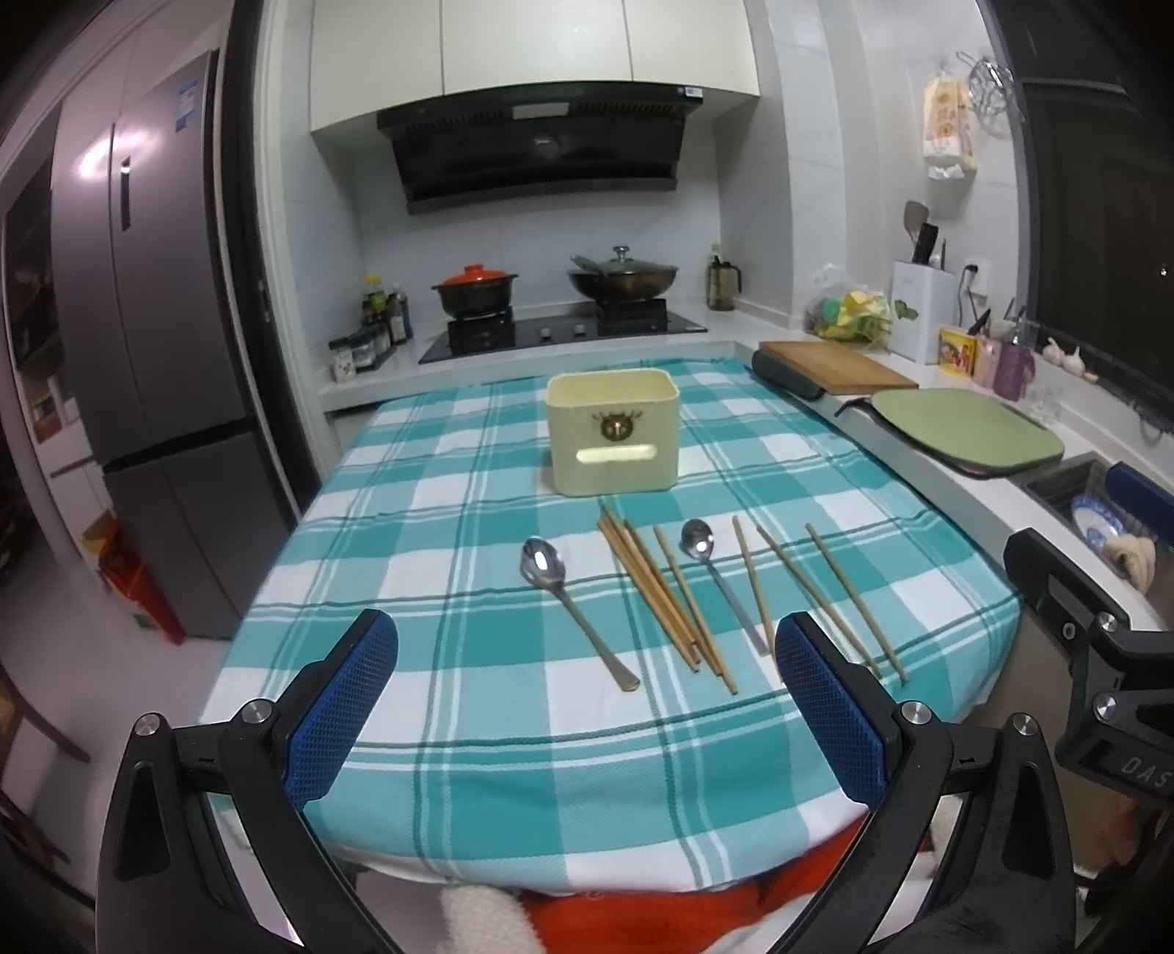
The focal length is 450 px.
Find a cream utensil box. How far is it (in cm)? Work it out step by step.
Pixel: (613, 422)
Edges: (550, 436), (678, 427)
Apparent size = √((678 − 550)² + (436 − 427)²) = 128 px
Physical size ≈ 15.5 cm
Distance = focal length × physical size / apparent size = 450 × 15.5 / 128 = 54.5 cm
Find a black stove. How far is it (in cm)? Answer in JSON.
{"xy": [486, 332], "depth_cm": 119.2}
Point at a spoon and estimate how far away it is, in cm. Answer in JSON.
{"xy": [544, 571], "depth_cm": 43.5}
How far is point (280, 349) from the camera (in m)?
0.818
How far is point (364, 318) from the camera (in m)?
1.243
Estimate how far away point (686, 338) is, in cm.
105.1
